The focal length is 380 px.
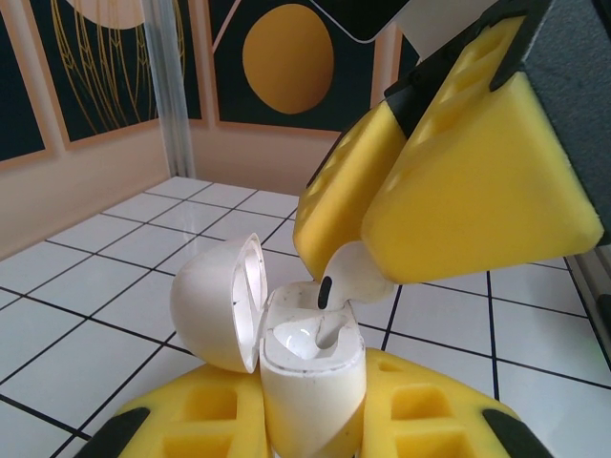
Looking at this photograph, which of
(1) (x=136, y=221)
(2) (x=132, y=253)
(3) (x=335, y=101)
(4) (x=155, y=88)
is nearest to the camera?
(2) (x=132, y=253)

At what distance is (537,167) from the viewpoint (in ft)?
0.21

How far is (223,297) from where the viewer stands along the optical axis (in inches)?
2.52

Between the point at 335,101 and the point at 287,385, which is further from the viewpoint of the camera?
the point at 335,101

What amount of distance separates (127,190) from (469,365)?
0.66 meters

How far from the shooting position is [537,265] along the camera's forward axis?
49.5 cm

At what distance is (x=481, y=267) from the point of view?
70 millimetres

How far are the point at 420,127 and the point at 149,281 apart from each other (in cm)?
44.1

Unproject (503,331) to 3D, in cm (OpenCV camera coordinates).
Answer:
(20.5, 10.3, 38.5)

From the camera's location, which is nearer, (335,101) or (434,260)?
(434,260)

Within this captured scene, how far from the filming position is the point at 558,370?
34.0 centimetres

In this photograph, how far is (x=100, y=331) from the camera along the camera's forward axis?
0.38 metres

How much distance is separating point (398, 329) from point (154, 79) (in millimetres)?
666

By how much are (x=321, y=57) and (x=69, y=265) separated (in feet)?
1.66

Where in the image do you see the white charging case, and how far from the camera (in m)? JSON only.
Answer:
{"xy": [310, 382], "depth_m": 0.062}

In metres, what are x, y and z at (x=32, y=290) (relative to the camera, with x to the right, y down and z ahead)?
(-0.318, 0.070, 0.439)

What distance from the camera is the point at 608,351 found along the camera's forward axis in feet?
1.19

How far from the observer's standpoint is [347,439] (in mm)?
67
